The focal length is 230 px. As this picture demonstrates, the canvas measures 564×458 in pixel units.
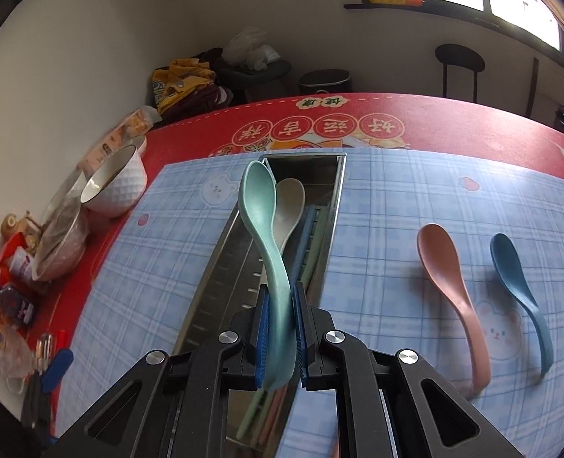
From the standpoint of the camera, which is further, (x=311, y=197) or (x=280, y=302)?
(x=311, y=197)

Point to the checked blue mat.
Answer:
[391,197]

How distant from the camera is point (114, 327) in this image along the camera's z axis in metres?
0.217

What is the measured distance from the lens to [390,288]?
0.173m

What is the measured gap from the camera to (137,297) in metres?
0.236

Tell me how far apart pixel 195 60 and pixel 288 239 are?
0.903m

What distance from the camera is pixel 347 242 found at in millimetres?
210

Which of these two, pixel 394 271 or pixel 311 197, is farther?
pixel 311 197

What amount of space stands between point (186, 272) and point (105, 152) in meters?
0.553

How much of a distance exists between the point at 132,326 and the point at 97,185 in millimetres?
329

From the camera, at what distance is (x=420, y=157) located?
0.822 ft

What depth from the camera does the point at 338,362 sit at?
0.067 m

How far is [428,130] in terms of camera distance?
0.280 metres

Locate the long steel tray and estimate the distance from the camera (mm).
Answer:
(213,273), 183 mm

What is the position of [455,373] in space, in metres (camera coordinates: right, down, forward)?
(0.130, 0.106, 0.114)

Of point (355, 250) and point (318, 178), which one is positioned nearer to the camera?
point (355, 250)

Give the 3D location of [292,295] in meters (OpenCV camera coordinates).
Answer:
(0.005, 0.032, 0.112)

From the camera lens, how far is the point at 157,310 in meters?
0.217

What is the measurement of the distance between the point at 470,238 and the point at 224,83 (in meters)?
0.935
